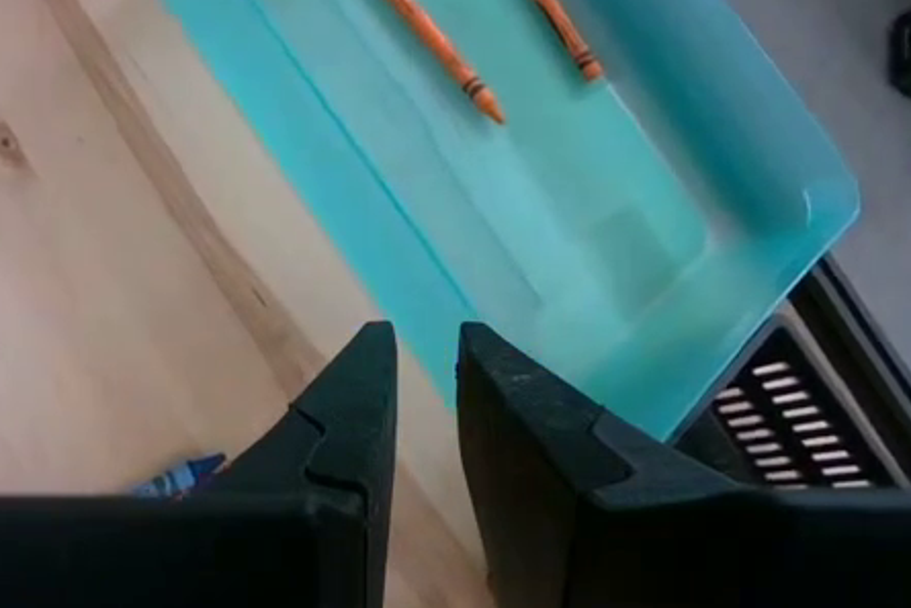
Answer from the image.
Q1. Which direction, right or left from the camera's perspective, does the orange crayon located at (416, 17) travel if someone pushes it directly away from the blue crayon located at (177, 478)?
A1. right

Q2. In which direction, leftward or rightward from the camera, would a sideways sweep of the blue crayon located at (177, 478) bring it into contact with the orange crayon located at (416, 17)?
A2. rightward

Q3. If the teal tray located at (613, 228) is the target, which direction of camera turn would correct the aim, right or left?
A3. right

